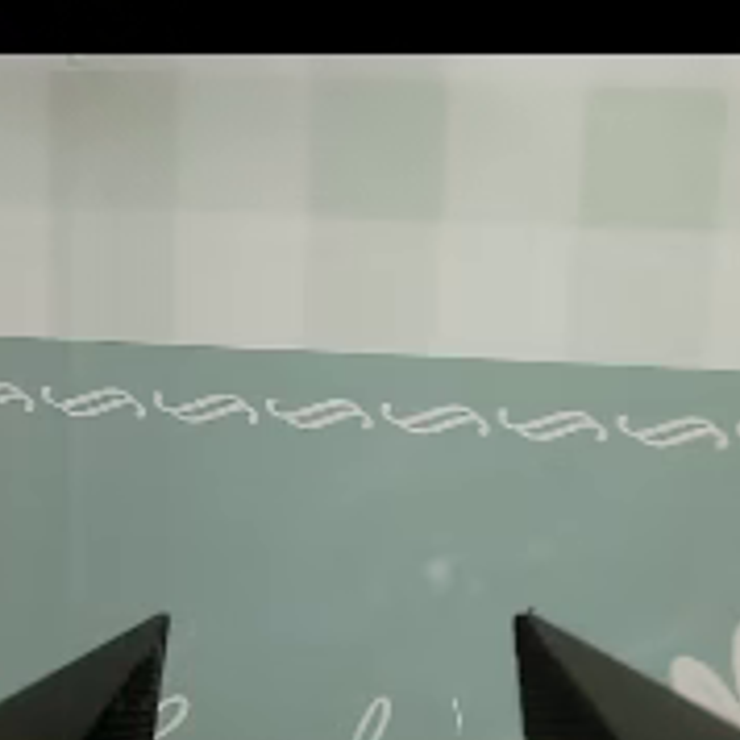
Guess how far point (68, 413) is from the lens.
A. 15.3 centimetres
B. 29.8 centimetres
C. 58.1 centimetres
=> B. 29.8 centimetres
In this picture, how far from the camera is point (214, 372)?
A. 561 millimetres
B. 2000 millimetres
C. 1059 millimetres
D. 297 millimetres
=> D. 297 millimetres
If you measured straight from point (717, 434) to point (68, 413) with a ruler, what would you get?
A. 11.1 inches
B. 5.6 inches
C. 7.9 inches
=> C. 7.9 inches
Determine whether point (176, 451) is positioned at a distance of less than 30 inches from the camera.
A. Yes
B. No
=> A. Yes
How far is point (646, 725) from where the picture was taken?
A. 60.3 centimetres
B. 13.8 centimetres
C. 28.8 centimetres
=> B. 13.8 centimetres
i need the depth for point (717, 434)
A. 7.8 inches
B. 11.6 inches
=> B. 11.6 inches
